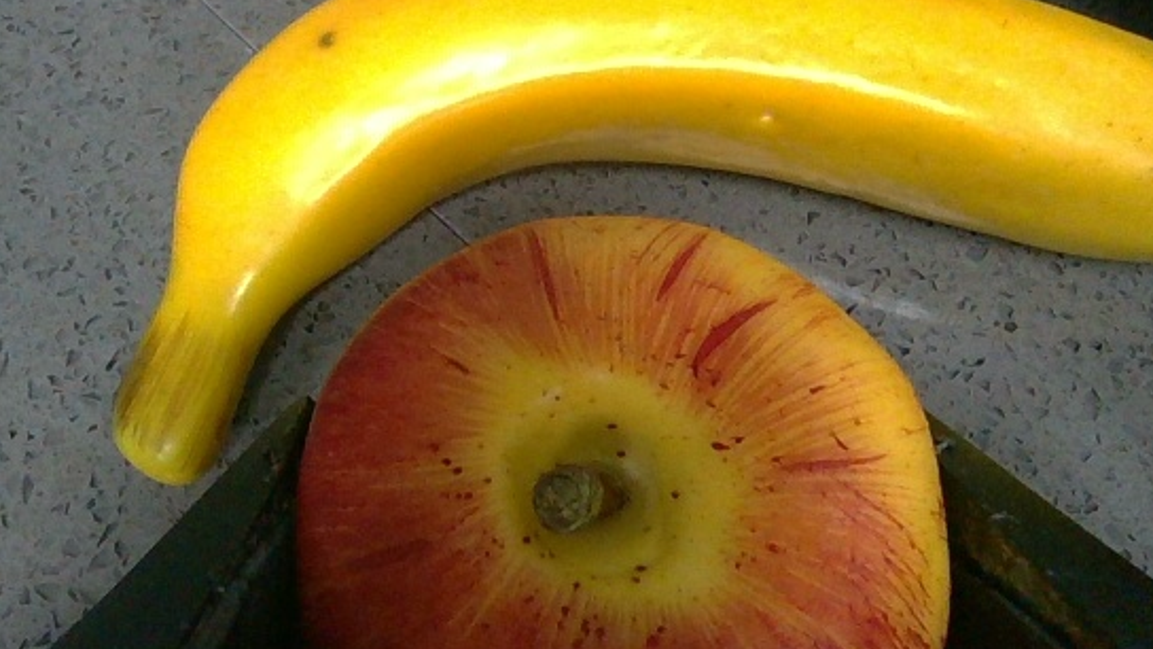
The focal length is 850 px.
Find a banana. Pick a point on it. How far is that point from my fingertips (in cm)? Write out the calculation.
Where the fingertips would meet: pixel (580, 409), depth ≈ 10.2 cm
Banana: pixel (923, 92), depth ≈ 13.1 cm
Ahead = object depth − fingertip depth = 13.1 − 10.2 = 2.9 cm
Right of the fingertips ≈ 5.6 cm
Down from the fingertips ≈ -4.3 cm
Straight-line distance = √(ahead² + right² + down²) = √(2.9² + 5.6² + (-4.3)²) = 7.6 cm
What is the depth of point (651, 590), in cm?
6.8
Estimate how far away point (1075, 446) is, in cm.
13.8
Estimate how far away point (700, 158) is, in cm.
14.9
